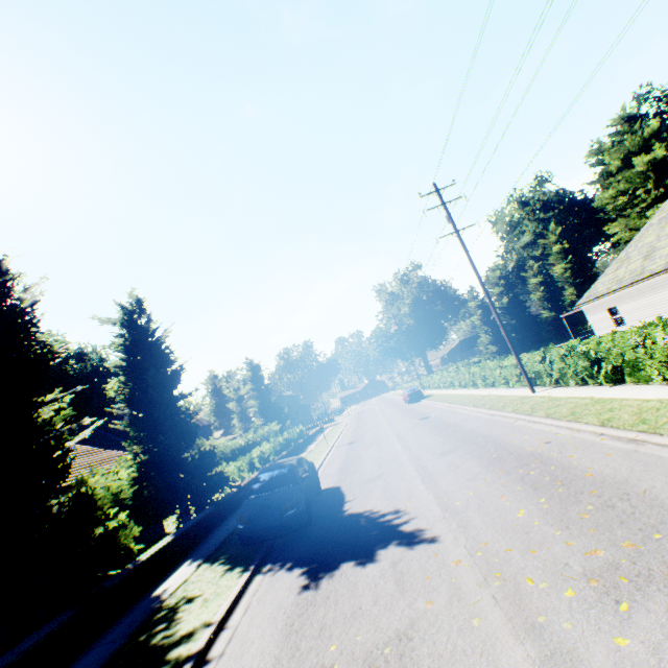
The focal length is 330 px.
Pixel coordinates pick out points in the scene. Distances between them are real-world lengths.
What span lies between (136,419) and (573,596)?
14.9 metres

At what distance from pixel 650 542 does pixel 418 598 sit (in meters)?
2.99

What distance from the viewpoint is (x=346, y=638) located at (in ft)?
14.4

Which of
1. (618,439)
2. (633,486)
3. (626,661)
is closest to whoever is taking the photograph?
(626,661)

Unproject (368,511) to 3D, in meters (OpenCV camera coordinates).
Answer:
(0.90, 4.60, 8.64)

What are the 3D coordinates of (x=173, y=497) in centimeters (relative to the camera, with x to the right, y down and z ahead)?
(-610, 622, 1271)

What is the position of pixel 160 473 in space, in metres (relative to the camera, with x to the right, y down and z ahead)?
(-7.28, 5.83, 13.98)

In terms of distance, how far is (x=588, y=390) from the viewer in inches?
488

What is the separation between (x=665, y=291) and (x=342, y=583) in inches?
920

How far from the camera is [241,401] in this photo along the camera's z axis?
3019 inches

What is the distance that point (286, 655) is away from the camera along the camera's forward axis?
4.48m

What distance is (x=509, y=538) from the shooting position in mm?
5242

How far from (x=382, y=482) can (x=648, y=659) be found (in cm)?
831

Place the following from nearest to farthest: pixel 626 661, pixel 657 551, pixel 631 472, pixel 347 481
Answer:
pixel 626 661
pixel 657 551
pixel 631 472
pixel 347 481

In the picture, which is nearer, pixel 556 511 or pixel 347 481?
pixel 556 511

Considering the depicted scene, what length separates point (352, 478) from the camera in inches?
507

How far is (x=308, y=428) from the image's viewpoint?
5944 cm

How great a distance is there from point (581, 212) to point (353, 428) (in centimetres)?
5841

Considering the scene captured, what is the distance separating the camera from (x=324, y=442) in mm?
29203

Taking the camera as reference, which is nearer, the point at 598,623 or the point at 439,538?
the point at 598,623

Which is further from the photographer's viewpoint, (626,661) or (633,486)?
(633,486)

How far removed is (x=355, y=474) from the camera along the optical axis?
1336 centimetres

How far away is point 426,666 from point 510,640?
3.03 feet
